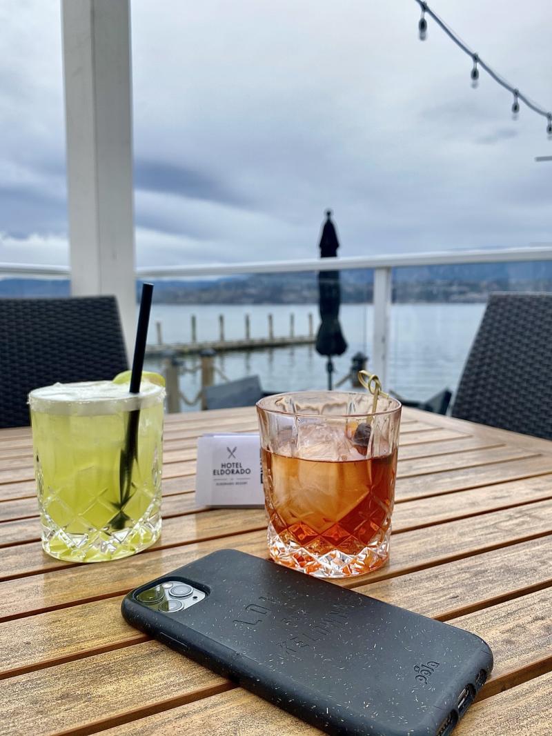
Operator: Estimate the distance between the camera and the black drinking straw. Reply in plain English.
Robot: Somewhere near 528 millimetres.
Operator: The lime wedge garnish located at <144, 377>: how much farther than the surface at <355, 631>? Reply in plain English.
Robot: The gap is 157 millimetres.
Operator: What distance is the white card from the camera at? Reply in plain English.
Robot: About 615 millimetres.
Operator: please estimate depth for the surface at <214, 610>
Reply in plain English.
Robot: It's 453 millimetres away.
